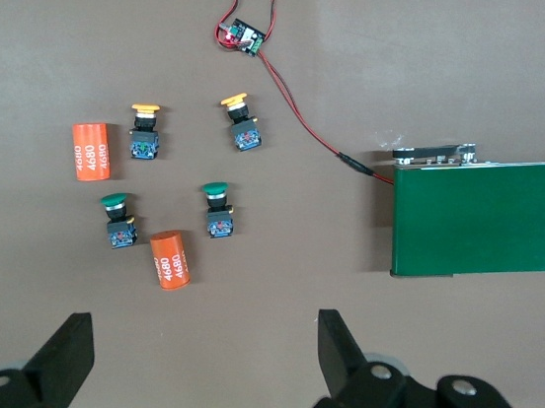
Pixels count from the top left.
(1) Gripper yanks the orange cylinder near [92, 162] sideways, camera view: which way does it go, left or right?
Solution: right
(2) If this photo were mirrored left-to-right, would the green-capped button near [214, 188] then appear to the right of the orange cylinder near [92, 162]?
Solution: no
